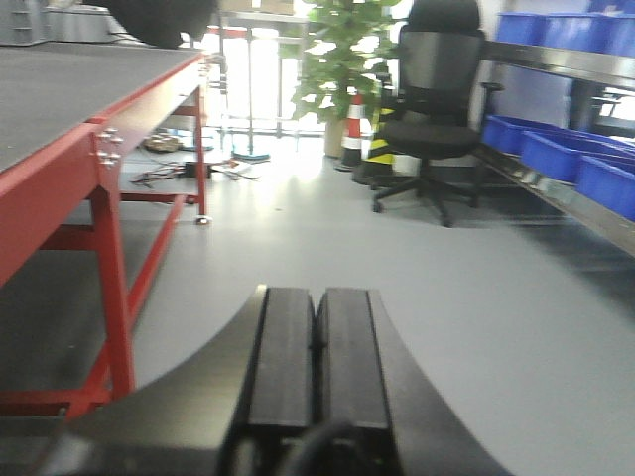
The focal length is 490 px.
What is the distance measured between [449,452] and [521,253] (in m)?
2.391

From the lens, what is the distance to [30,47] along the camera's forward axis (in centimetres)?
196.6

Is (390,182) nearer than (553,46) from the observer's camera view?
No

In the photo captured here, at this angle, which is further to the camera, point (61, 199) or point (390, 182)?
point (390, 182)

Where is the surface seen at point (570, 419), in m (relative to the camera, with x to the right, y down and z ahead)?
(0.698, 0.550, 1.309)

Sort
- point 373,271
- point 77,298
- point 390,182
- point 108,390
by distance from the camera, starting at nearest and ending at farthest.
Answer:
point 108,390 < point 77,298 < point 373,271 < point 390,182

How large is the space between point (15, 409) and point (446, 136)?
80.79 inches

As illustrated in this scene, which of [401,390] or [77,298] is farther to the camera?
[77,298]

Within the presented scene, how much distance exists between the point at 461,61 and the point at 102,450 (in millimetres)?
2901

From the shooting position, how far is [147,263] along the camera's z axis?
1.696 meters

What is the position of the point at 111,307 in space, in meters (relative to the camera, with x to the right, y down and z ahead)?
(-0.400, 0.193, 1.003)

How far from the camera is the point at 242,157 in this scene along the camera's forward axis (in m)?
3.409

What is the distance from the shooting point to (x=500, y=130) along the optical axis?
2614 mm

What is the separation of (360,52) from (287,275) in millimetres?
1941

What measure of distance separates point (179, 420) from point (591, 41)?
7.530ft

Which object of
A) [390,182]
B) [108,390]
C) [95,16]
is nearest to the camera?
[108,390]

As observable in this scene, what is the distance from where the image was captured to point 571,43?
205.1 cm

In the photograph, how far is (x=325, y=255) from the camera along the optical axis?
211.7cm

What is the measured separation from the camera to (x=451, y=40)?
105.15 inches

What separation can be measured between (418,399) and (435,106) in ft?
9.349

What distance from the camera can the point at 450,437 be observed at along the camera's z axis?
7.3 cm

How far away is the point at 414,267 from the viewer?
80.97 inches

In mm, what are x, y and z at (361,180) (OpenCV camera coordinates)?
(338, -205, 3047)
